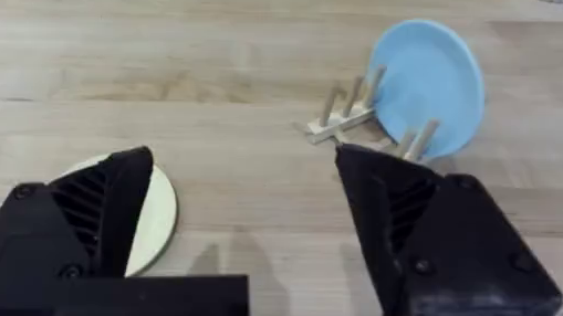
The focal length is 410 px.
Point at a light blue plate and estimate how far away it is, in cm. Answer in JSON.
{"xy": [431, 86], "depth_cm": 32.5}
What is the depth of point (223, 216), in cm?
33.9
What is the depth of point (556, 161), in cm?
37.1
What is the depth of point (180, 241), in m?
0.33
